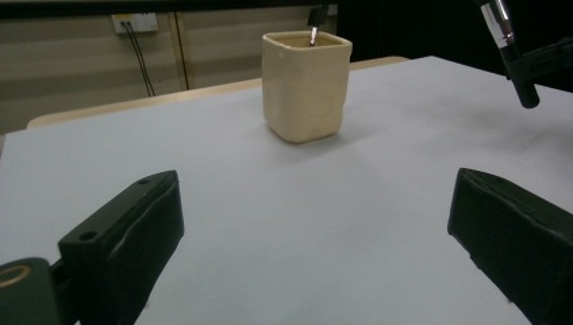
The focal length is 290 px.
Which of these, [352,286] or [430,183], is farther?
[430,183]

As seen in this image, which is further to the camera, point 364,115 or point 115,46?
point 115,46

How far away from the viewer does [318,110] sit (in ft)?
1.065

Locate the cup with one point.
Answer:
(307,84)

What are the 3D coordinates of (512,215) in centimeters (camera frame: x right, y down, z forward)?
(5.5, 1.3, 7.0)

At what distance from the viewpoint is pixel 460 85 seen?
20.92 inches

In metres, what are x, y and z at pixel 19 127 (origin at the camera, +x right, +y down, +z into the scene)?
(-1.086, -0.142, 1.182)

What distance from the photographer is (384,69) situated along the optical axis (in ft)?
1.971

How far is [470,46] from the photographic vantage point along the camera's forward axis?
108.4 centimetres

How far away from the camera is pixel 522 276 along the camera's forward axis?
6.8cm

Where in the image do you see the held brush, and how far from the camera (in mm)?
(511, 52), 317 mm

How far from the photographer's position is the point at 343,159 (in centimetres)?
32.2

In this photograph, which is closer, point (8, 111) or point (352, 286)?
point (352, 286)

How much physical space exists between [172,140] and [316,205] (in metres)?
0.196

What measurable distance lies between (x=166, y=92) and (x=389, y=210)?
1.450 m

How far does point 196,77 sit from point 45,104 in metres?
0.655

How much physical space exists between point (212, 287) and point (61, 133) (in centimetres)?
30.3

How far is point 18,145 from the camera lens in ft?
1.089

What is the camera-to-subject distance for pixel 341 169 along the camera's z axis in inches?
12.05
